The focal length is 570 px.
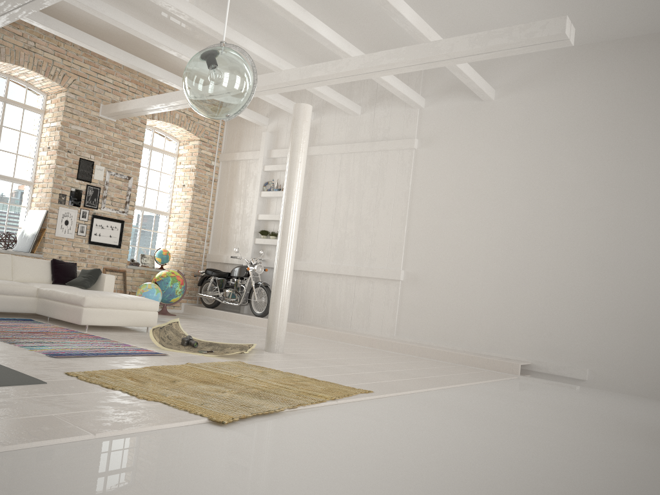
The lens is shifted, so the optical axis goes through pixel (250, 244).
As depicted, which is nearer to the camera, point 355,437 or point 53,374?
point 355,437

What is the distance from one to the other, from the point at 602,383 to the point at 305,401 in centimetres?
547

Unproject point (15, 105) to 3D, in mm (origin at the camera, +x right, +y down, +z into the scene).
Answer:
(-4073, -2405, 9931)

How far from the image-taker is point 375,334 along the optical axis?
31.9 ft

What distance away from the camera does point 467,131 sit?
30.2ft

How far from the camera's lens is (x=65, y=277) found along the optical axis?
8382 millimetres

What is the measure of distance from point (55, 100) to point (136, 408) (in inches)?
319

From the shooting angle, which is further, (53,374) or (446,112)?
(446,112)

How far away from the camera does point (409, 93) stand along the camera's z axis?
9.32 metres

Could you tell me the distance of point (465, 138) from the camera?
9.20 metres

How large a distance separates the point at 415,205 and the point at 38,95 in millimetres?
6880

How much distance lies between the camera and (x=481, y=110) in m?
9.09

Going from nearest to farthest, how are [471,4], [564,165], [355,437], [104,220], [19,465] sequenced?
[19,465]
[355,437]
[471,4]
[564,165]
[104,220]

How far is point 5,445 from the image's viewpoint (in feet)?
8.00

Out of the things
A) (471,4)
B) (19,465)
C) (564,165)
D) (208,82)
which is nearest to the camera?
(19,465)

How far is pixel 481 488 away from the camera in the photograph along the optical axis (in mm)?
2722

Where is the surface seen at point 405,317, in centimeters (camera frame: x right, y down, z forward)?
(255, 120, 947)

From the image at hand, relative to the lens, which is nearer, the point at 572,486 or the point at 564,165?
the point at 572,486

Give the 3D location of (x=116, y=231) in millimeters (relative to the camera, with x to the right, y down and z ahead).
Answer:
(-2517, -254, 10810)

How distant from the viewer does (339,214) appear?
10564 mm

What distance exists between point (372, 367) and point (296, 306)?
4259mm

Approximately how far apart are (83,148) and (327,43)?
4.84 metres

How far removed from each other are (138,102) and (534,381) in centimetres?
734
